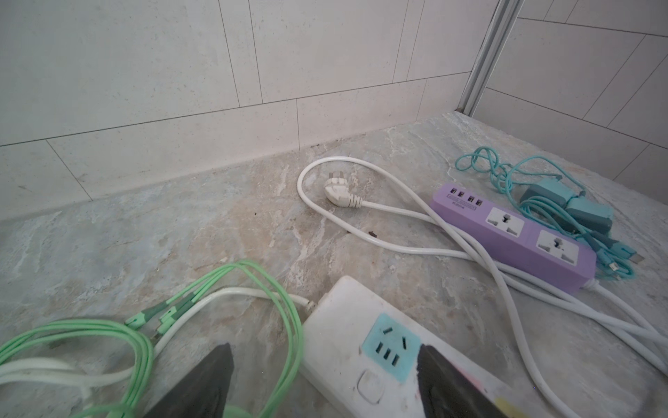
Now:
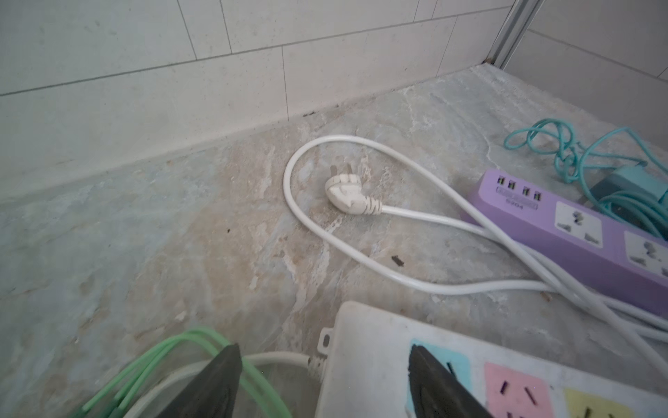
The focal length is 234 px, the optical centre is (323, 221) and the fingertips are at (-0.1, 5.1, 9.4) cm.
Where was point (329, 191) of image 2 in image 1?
[325, 190]
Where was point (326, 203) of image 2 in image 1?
[324, 199]
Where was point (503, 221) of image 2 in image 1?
[448, 214]
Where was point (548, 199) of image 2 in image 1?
[486, 204]
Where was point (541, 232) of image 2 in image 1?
[475, 224]
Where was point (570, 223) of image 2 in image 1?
[498, 220]
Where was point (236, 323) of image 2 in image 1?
[260, 264]
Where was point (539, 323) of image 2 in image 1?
[471, 274]
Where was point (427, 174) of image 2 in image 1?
[399, 183]
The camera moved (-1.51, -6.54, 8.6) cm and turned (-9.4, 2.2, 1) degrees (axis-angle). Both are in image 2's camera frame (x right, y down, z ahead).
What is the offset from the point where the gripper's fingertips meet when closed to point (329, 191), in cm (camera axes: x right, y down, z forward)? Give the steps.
Match in image 1: (325, 190)
Lens distortion: small
Corrected for the turn = (325, 190) rotated by (9.4, -2.2, -1) degrees = (315, 150)
Shift in y = 150 − 191 = -41 px
Pixels from centre = 150 − 221 = -71 px
Depth = (focal length × move down − pixels from centre × move ahead) ÷ shift = (234 × (-6.54) − (-71) × 8.6) ÷ (-41) = (-1530.36 − (-610.6)) ÷ (-41) = -919.76 ÷ (-41) = 22.4 cm
Right of the camera ≈ 0.6 cm
Down from the camera ≈ -2.7 cm
From the fingertips = (right, down, depth) − fingertips = (0.6, -2.7, 22.4) − (-0.1, 5.1, 9.4) = (0.7, -7.8, 13.0) cm
Between the fingers? no
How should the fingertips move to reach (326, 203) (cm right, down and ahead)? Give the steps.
Match in image 1: (324, 199)
Lens distortion: small
Corrected for the turn = (324, 199) rotated by (9.4, -2.2, -1) degrees = (314, 159)
Shift in y = 159 − 203 = -44 px
Pixels from centre = 159 − 221 = -62 px
Depth = (focal length × move down − pixels from centre × move ahead) ÷ shift = (234 × (-6.54) − (-62) × 8.6) ÷ (-44) = (-1530.36 − (-533.2)) ÷ (-44) = -997.16 ÷ (-44) = 22.7 cm
Right of the camera = (x − centre x) × depth ÷ focal length = (326 − 323) × 22.7 ÷ 234 = 0.3 cm
Down from the camera = (y − centre y) × depth ÷ focal length = (203 − 221) × 22.7 ÷ 234 = -1.7 cm
From the fingertips = (right, down, depth) − fingertips = (0.3, -1.7, 22.7) − (-0.1, 5.1, 9.4) = (0.4, -6.8, 13.3) cm
Between the fingers? no
